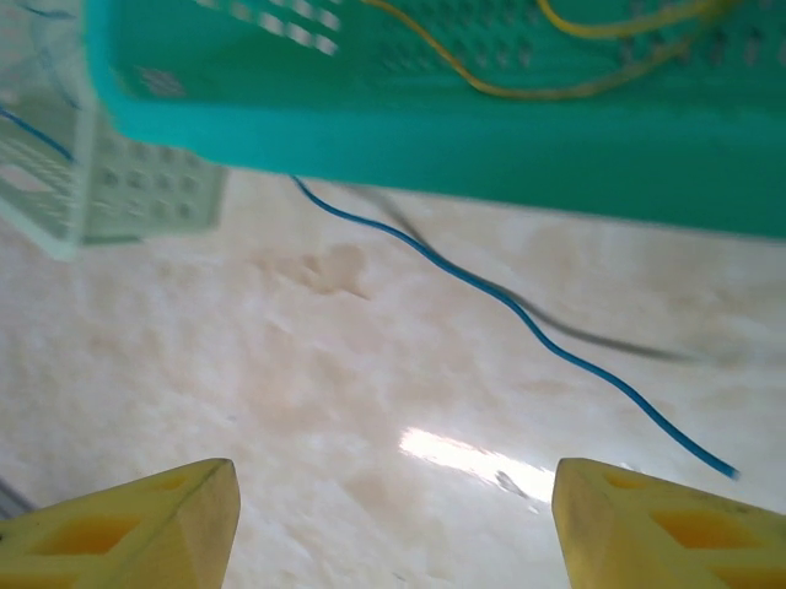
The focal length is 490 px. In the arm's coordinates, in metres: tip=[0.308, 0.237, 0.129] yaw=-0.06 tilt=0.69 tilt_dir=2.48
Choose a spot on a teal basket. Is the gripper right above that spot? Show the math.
Teal basket: pixel (430, 135)
Where the gripper would land: (559, 367)
Offset right in the picture ≈ 0.002 m
Offset up in the picture ≈ 0.067 m
Picture right, in the arm's axes = (cos(yaw), sin(yaw)) = (cos(-0.06), sin(-0.06)) = (0.998, -0.060)
Picture up, in the arm's axes = (-sin(yaw), cos(yaw)) = (0.060, 0.998)
Move = offset right * picture right + offset up * picture up = 0.002 * (0.998, -0.060) + 0.067 * (0.060, 0.998) = (0.006, 0.067) m
New position = tip + move = (0.308, 0.237) + (0.006, 0.067) = (0.314, 0.304) m
Length of the move = sqrt(0.006^2 + 0.067^2) = 0.067 m
Lined up (within 0.02 m)? 0.067 >= 0.02, so no
